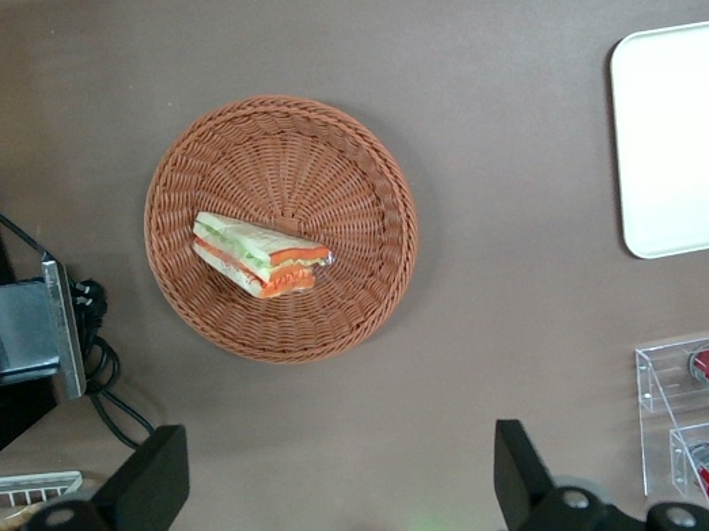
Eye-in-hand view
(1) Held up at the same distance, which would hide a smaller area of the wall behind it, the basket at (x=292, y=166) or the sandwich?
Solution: the sandwich
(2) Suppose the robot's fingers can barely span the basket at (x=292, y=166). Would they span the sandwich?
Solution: yes
